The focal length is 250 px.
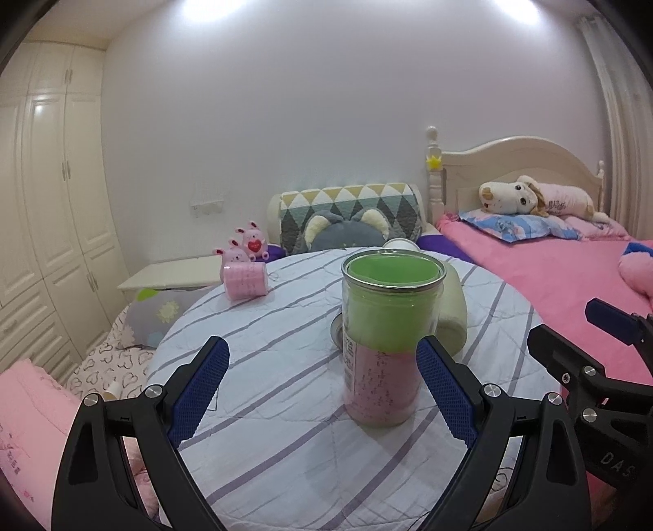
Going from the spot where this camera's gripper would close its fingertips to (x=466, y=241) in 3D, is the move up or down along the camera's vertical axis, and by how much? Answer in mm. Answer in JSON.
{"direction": "up", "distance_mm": 148}

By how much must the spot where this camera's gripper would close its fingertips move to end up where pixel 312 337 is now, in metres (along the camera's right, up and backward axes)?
(-0.011, -0.049, -0.168)

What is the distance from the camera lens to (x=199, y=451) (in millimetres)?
152

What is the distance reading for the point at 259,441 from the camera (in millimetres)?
166

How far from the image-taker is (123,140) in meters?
1.186

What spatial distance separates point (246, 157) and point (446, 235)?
3.597ft

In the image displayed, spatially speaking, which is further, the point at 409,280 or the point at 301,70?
the point at 301,70

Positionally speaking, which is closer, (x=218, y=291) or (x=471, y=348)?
(x=471, y=348)

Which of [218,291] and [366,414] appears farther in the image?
[218,291]

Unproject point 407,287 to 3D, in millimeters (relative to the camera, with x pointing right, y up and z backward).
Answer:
(46, -10, -130)

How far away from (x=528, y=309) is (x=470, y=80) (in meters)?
1.378

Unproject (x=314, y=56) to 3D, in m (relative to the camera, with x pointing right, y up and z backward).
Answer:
(-0.035, 1.090, -0.961)

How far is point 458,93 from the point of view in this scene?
0.960 metres

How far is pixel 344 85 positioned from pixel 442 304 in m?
1.250

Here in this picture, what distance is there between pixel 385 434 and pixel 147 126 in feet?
6.098

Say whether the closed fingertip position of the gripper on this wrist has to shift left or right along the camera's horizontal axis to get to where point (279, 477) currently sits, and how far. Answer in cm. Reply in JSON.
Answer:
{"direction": "left", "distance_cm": 3.0}

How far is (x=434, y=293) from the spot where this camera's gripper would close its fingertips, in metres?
0.070

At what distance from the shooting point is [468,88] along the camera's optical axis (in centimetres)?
93.6

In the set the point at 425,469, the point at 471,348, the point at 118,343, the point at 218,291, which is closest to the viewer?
the point at 425,469

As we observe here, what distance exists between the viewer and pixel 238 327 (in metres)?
0.329

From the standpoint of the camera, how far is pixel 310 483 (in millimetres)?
129

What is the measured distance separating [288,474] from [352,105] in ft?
4.451

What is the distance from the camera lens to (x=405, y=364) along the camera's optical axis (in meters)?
0.147

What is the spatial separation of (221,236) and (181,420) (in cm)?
150.3

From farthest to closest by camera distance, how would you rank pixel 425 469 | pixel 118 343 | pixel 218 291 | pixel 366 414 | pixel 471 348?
pixel 118 343, pixel 218 291, pixel 471 348, pixel 366 414, pixel 425 469

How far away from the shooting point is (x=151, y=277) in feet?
4.226

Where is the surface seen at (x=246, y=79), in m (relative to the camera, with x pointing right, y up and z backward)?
(-0.401, 1.012, -1.032)
